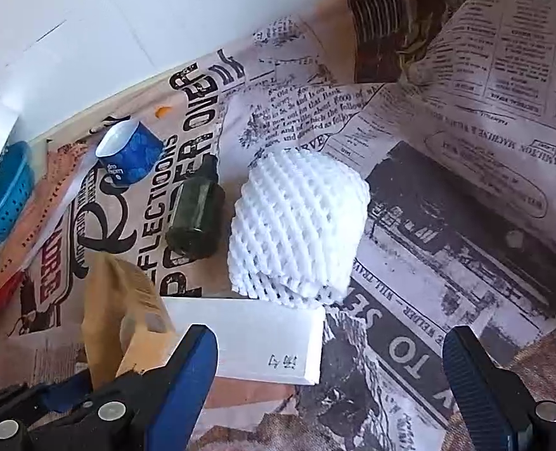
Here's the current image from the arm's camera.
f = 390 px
Say the depth of the point at x=503, y=251. Answer in millimeters.
Answer:
194
Say the depth of the point at x=284, y=52. Answer in millimeters.
Answer:
362
Say the depth of the point at x=312, y=445. Answer in millimeters.
Answer:
176
Say the depth of the point at x=314, y=294. Answer in millimeters.
Answer:
197
Say the depth of the point at x=76, y=350. Answer in millimeters.
Answer:
272
